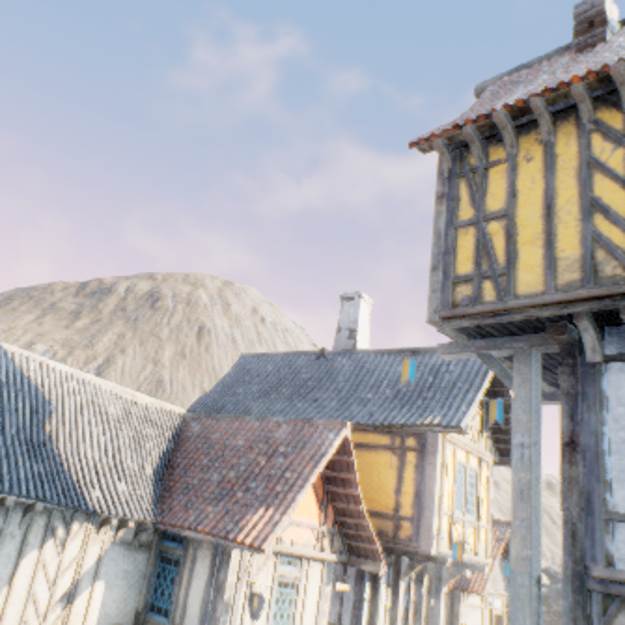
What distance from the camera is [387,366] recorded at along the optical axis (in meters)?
20.3

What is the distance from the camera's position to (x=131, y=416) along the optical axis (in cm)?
1544

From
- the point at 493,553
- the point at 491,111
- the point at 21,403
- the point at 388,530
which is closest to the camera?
the point at 491,111

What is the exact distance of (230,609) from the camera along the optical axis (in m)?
12.5

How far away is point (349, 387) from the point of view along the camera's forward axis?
20.0 m

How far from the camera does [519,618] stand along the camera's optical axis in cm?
778

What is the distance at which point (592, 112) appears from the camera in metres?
8.41

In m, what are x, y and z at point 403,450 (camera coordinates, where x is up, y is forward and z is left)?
(-3.76, 17.31, -2.34)

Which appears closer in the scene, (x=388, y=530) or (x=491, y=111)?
(x=491, y=111)

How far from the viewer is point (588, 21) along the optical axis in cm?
1085

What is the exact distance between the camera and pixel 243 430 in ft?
51.8

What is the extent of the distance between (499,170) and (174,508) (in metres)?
9.87

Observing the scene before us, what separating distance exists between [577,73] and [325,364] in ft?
47.9

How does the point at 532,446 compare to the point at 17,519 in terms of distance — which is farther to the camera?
the point at 17,519

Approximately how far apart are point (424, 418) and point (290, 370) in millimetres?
6351

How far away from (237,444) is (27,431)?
526 cm

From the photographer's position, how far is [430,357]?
65.7 feet

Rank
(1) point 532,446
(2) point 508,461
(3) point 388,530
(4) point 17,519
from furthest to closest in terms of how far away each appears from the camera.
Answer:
1. (2) point 508,461
2. (3) point 388,530
3. (4) point 17,519
4. (1) point 532,446

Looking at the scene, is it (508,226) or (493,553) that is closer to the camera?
(508,226)

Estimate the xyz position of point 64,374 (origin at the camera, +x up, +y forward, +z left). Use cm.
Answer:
(-155, 1424, 624)

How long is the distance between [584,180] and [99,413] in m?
11.5

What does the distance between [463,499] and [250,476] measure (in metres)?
7.03

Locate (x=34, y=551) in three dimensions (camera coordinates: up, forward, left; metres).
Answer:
(-4.71, 11.35, 5.52)
